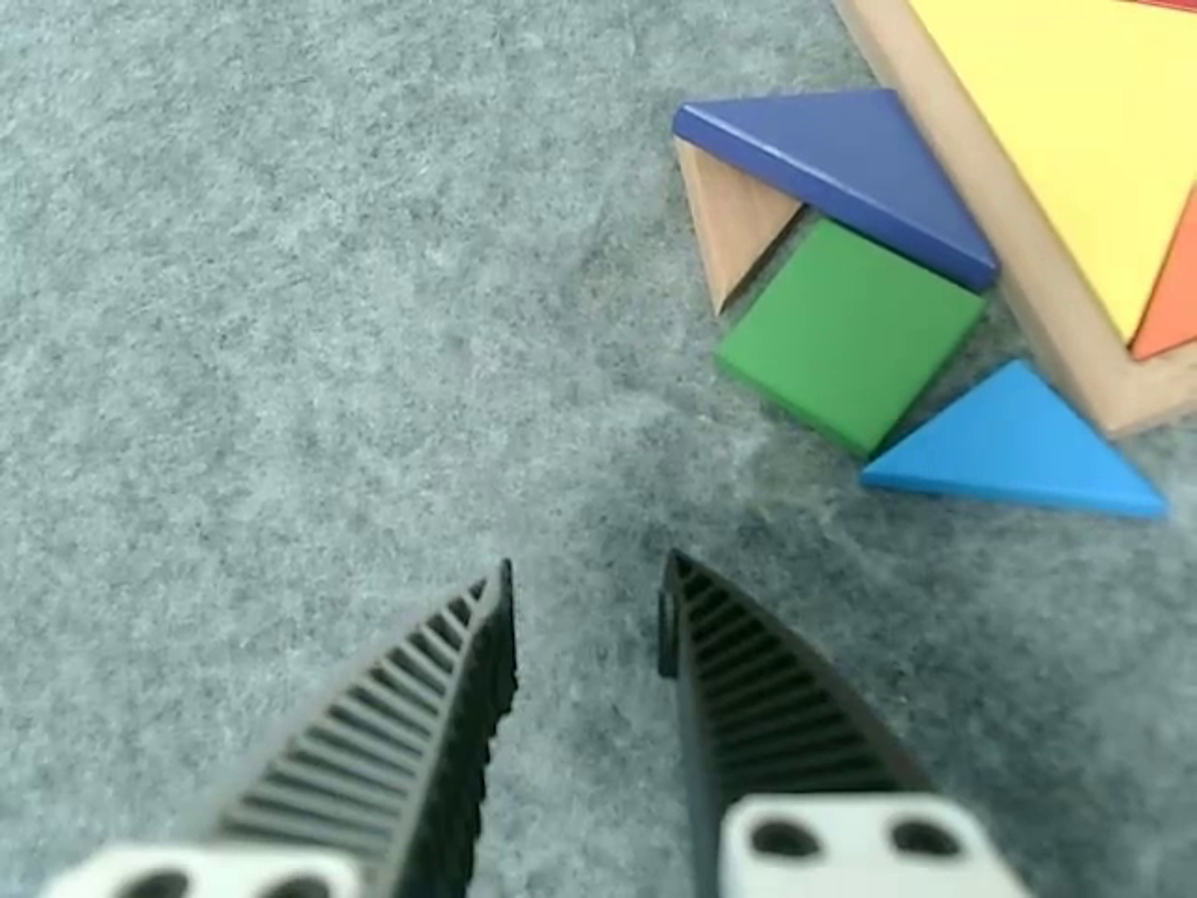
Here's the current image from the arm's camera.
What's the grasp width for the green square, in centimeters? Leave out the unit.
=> 3.2
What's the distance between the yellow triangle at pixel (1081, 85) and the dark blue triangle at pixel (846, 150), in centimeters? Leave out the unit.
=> 4.3
